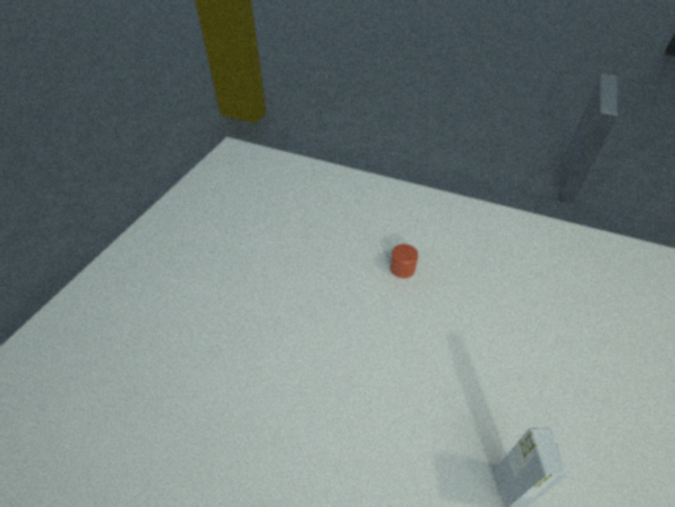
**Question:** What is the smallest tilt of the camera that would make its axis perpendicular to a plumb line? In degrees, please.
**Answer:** ~47 deg

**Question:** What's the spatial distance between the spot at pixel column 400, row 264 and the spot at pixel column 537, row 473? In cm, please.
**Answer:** ~23 centimetres

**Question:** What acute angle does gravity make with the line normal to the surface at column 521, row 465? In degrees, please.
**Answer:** ~90 deg

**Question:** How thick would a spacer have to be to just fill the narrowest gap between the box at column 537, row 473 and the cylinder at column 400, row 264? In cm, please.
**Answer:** ~19 centimetres

